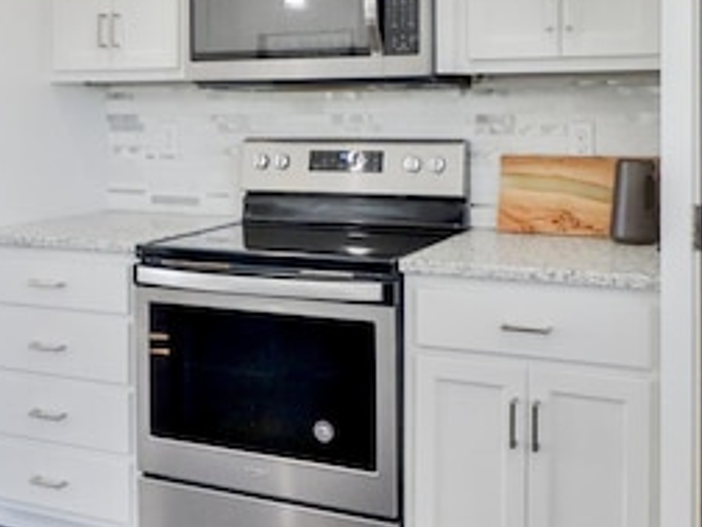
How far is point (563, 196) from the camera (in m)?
2.596
